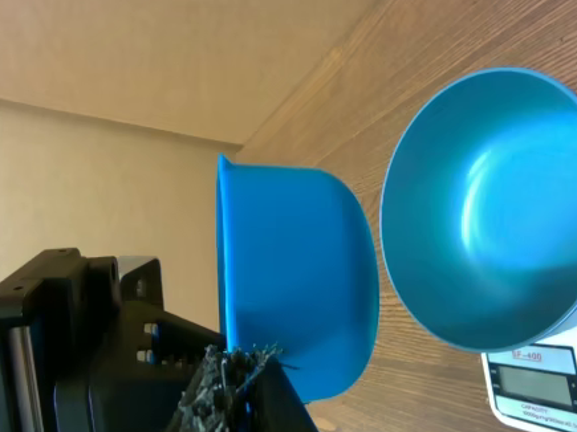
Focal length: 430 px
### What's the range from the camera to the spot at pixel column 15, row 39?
604mm

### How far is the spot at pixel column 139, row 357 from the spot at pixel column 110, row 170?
820mm

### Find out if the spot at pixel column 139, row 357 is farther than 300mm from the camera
no

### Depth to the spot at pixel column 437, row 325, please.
289mm

